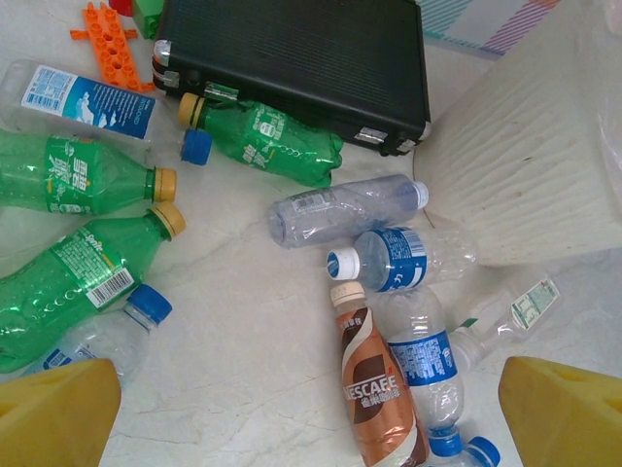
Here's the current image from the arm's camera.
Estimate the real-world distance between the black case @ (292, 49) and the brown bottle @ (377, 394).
33.8 centimetres.
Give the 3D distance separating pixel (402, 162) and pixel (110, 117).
33.0 centimetres.
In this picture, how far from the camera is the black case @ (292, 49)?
38.6 centimetres.
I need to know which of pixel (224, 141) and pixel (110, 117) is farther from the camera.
Pixel (224, 141).
